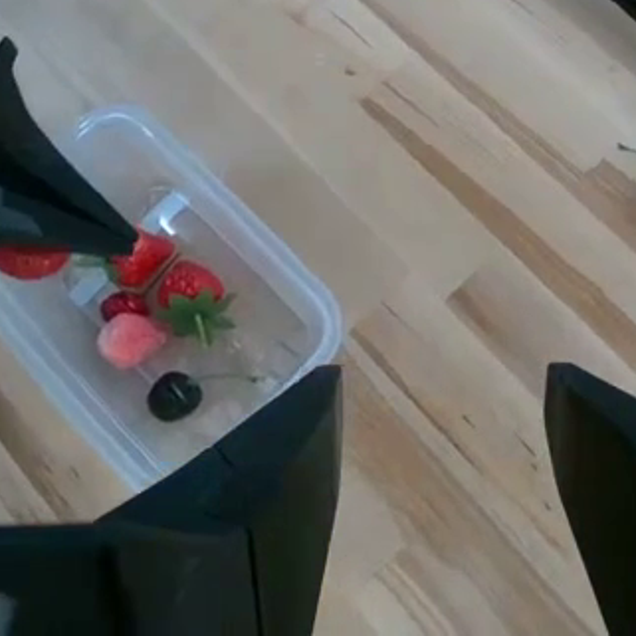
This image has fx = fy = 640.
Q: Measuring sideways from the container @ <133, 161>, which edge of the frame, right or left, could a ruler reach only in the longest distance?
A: right
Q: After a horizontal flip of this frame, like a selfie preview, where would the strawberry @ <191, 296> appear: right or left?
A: right
